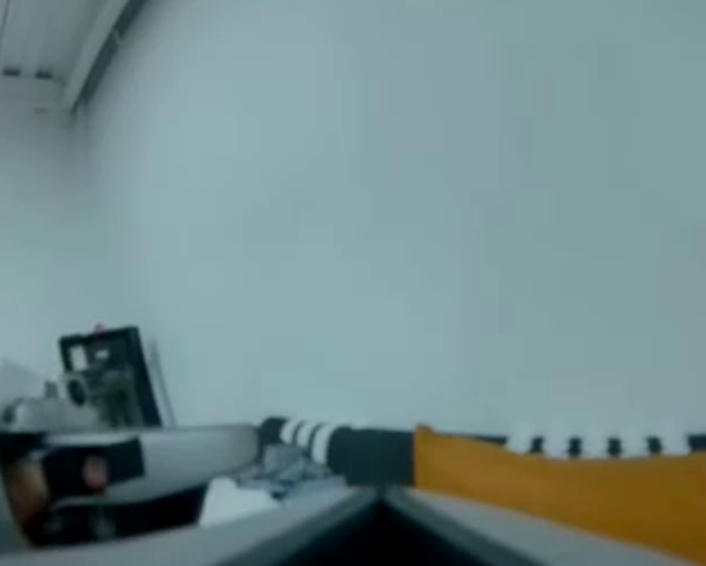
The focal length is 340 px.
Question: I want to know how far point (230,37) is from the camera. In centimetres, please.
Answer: 104.2

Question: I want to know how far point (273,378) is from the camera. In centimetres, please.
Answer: 100.2

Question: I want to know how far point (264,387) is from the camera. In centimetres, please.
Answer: 103.4

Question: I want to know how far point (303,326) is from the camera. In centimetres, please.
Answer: 90.9

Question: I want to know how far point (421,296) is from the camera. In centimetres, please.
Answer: 69.5

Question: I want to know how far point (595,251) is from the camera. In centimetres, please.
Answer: 49.2

